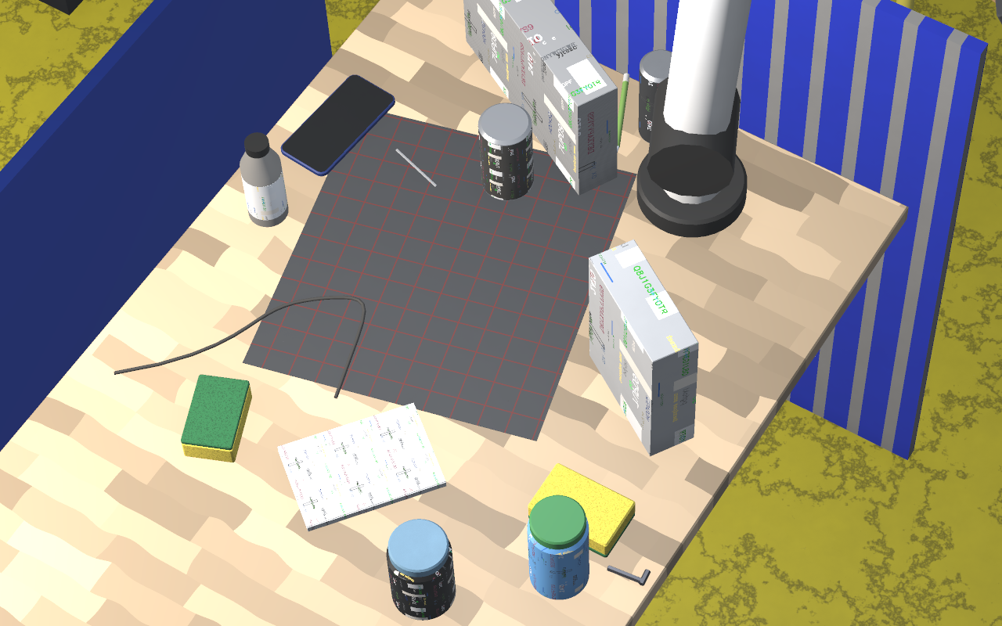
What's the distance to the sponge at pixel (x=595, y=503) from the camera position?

10.2 feet

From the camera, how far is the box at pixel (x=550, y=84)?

10.9 feet

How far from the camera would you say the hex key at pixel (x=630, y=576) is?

10.2 feet

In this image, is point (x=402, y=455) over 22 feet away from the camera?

no

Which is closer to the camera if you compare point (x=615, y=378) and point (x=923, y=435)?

point (x=615, y=378)

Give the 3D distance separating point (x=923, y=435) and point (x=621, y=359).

3.7 feet

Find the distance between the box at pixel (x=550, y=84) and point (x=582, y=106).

0.2 feet

